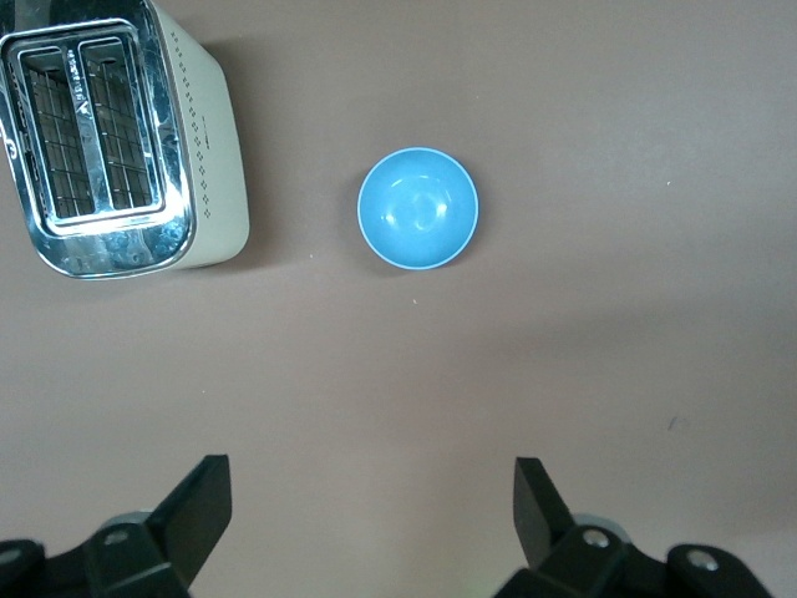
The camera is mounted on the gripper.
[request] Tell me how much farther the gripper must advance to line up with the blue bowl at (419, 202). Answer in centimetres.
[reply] Approximately 42.2 cm.
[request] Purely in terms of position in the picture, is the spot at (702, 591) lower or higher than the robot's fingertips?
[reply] The spot at (702, 591) is lower in the picture.
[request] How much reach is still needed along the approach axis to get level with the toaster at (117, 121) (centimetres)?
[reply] About 29.2 cm.
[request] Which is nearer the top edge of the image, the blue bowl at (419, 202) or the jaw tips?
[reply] The blue bowl at (419, 202) is nearer the top of the image than the jaw tips.
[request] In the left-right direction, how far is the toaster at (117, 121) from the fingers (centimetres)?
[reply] 25.1 cm to the left to line up with the toaster at (117, 121).
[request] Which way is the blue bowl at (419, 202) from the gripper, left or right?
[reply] The answer is right.
